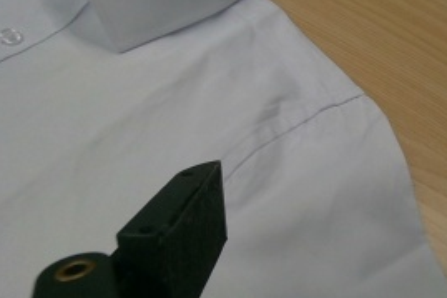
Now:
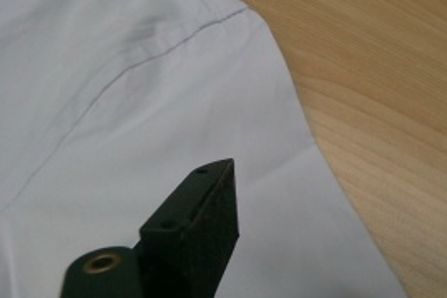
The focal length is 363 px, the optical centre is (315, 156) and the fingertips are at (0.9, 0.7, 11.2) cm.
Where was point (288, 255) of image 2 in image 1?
out of view
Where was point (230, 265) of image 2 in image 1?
out of view
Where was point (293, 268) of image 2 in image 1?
out of view
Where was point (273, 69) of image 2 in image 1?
[391, 161]
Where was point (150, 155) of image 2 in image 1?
[276, 237]
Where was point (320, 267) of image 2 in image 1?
out of view
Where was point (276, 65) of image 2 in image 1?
[395, 160]
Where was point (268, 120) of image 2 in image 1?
[383, 212]
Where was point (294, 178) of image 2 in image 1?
[408, 277]
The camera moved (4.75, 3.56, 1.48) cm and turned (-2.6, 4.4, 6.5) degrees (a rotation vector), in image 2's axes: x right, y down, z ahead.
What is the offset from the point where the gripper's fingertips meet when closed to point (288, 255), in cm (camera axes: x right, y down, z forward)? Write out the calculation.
Match in image 1: out of view, so can't triangulate
Depth: about 15.1 cm
Right of the camera = (x - centre x) * depth / focal length = (288 - 315) * 15.1 / 363 = -1.1 cm
Down from the camera = (y - centre y) * depth / focal length = (255 - 156) * 15.1 / 363 = 4.1 cm
From the fingertips = (right, down, depth) - fingertips = (-1.1, 4.1, 15.1) - (0.9, 0.7, 11.2) = (-2.0, 3.4, 3.9) cm
Is that point where the fingertips would close? no
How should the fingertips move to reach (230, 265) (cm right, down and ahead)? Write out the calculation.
Match in image 1: out of view, so can't triangulate
Depth: about 14.7 cm
Right of the camera = (x - centre x) * depth / focal length = (230 - 315) * 14.7 / 363 = -3.4 cm
Down from the camera = (y - centre y) * depth / focal length = (265 - 156) * 14.7 / 363 = 4.4 cm
From the fingertips = (right, down, depth) - fingertips = (-3.4, 4.4, 14.7) - (0.9, 0.7, 11.2) = (-4.3, 3.7, 3.5) cm
Is that point where the fingertips would close? no
